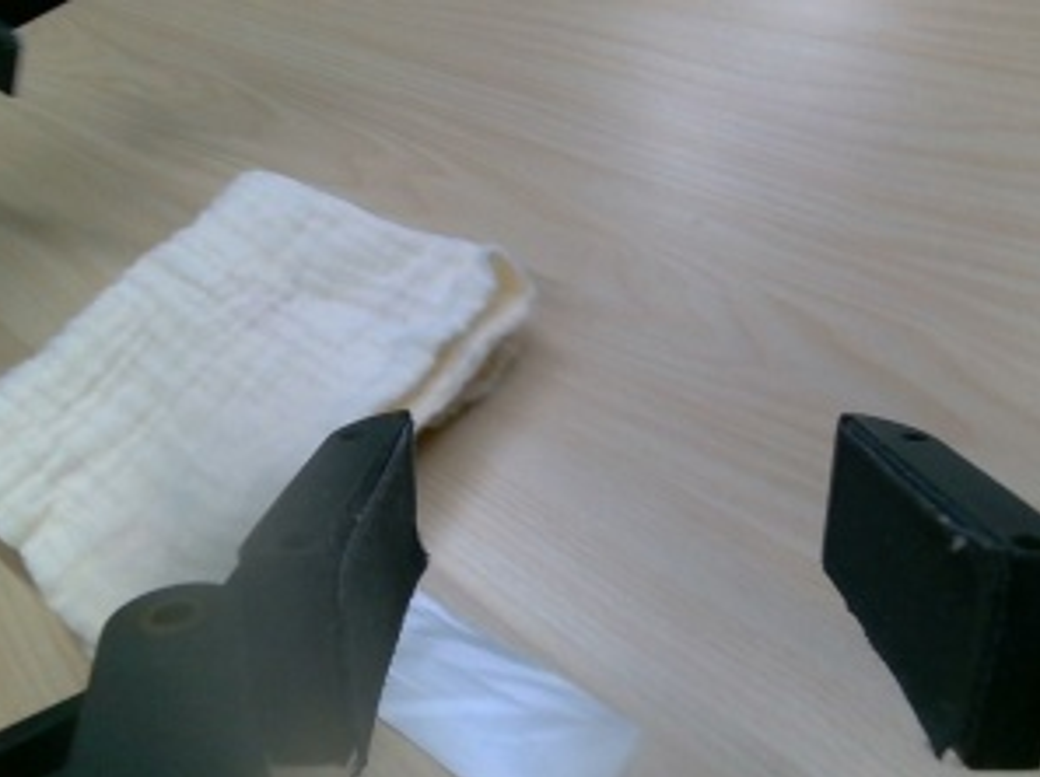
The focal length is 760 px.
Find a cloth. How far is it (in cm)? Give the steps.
Position in the image: (215, 390)
Endpoints: (21, 557), (426, 234)
Size in pixels = √((426 − 21)² + (557 − 234)²) = 518 px
True size ≈ 14.7 cm
Distance from the camera = focal length × true size / size in pixels = 760 × 14.7 / 518 = 21.6 cm
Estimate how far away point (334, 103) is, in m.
0.356
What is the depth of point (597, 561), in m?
0.186
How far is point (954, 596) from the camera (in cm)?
7.2
